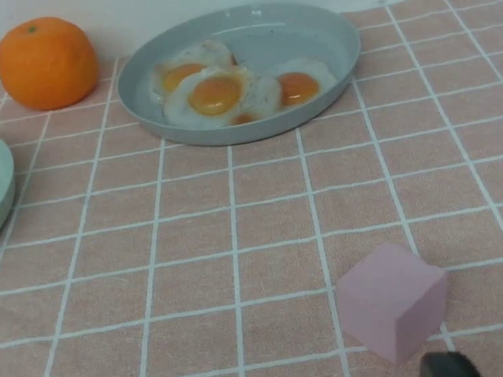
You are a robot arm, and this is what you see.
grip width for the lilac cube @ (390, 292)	5.1 cm.
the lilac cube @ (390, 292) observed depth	25.9 cm.
